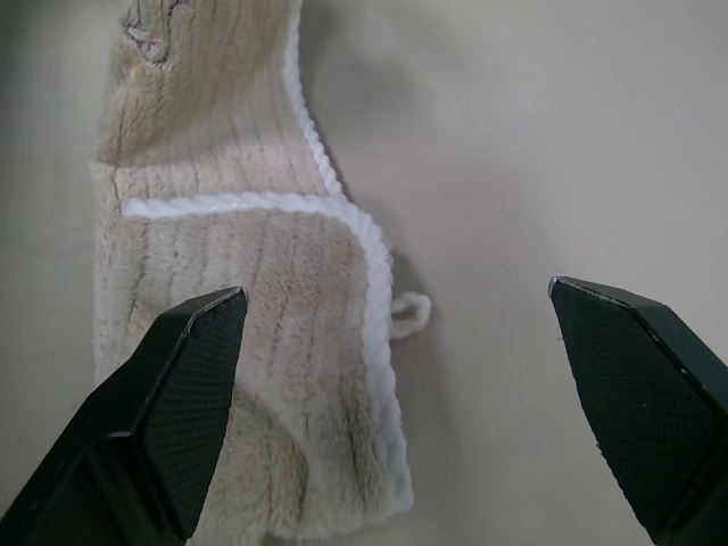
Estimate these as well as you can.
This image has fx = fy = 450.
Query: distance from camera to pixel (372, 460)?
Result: 12.6 centimeters
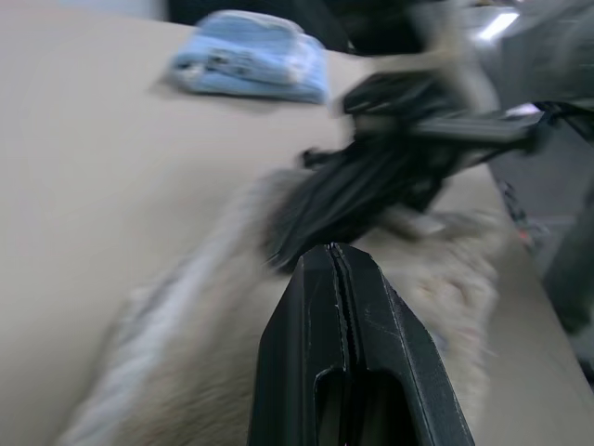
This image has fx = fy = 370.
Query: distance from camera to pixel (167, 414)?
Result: 9.2 centimeters
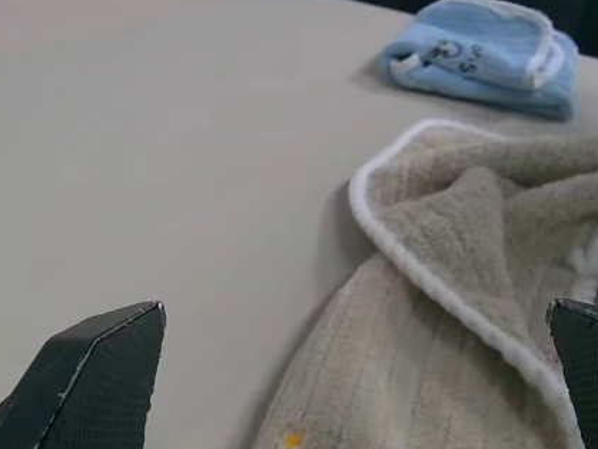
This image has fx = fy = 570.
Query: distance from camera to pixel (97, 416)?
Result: 7.2 centimeters
